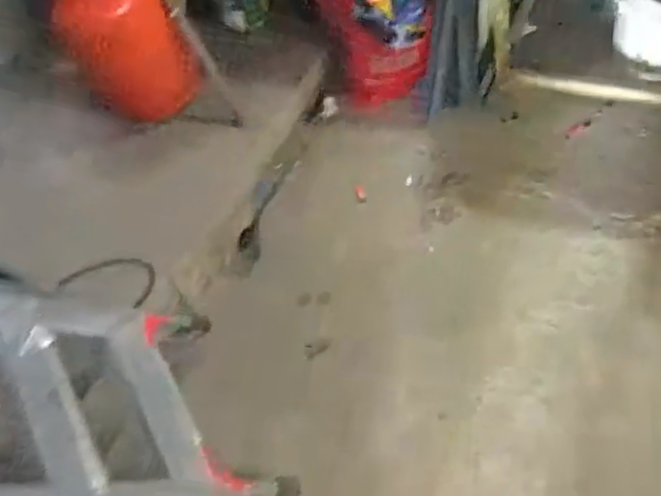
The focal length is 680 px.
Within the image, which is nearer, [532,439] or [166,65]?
[532,439]

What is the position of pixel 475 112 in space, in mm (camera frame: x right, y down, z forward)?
(430, -400, 1936)

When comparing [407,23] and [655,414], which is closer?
[655,414]

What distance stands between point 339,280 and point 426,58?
0.667m

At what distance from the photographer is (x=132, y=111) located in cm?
198.5

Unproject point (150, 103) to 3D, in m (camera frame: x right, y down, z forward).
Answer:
(-0.499, -0.416, 1.974)

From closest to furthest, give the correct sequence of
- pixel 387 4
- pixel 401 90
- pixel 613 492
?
1. pixel 613 492
2. pixel 387 4
3. pixel 401 90

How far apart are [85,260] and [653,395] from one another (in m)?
1.544

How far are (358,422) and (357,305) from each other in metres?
0.338

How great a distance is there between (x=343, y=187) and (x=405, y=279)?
0.293 m

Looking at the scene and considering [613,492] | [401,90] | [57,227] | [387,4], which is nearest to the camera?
[613,492]

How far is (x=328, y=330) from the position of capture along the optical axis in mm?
1737

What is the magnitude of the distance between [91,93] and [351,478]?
123.6cm

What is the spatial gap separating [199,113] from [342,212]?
552 millimetres

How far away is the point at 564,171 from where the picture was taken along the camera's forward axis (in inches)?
76.95

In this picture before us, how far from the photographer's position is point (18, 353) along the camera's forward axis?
1183 mm

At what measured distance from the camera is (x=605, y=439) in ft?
4.586

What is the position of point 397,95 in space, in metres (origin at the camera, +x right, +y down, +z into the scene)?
(0.193, -0.435, 1.884)

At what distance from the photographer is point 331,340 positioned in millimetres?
1735

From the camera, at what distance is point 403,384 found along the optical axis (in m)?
1.514

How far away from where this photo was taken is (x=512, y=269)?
172.8cm

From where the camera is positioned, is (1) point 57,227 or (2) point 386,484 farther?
(1) point 57,227

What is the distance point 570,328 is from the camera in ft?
4.986
